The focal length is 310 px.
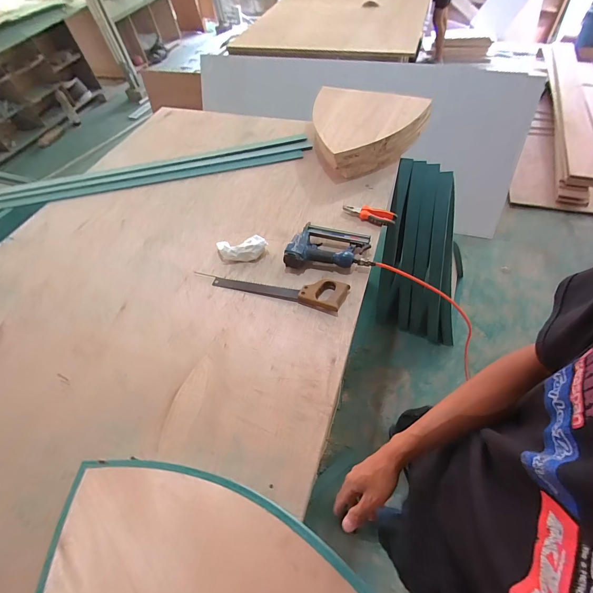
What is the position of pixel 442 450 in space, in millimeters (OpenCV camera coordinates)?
(226, 237, 440)

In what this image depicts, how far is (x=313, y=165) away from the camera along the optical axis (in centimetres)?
116.7

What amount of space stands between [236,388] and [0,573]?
0.498m

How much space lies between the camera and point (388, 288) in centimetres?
154.5

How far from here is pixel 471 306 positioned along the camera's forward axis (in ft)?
5.318

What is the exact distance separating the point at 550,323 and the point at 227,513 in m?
0.582

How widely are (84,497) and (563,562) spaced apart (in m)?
0.701

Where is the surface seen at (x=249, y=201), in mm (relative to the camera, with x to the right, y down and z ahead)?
(-157, -326, 1096)

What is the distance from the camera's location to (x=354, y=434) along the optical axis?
133.9 cm

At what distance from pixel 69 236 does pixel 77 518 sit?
2.800 ft

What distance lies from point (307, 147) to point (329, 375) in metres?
0.971

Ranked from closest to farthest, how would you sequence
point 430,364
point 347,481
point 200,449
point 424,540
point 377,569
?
point 424,540 < point 347,481 < point 200,449 < point 377,569 < point 430,364

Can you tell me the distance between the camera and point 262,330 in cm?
79.1

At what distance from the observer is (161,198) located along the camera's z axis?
1.161 metres

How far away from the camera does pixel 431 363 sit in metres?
1.462

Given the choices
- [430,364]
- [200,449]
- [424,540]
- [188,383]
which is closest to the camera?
[424,540]

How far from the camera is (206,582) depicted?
0.474m

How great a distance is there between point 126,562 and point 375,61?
7.586ft

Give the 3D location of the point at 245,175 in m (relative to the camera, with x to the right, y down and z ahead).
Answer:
(-0.179, -0.439, 1.159)

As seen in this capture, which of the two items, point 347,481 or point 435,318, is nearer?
point 347,481

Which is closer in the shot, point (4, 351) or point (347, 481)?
point (347, 481)

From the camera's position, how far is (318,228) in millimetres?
936

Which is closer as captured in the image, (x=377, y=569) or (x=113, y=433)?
(x=113, y=433)
